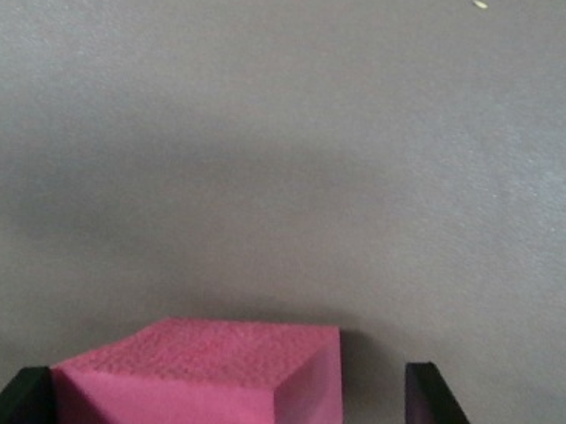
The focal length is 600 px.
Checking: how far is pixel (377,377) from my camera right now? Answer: 19.6 cm.
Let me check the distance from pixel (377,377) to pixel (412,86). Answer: 9.4 cm.
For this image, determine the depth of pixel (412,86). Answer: 19.0 cm.
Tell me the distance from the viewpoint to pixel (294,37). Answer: 19.3 cm.
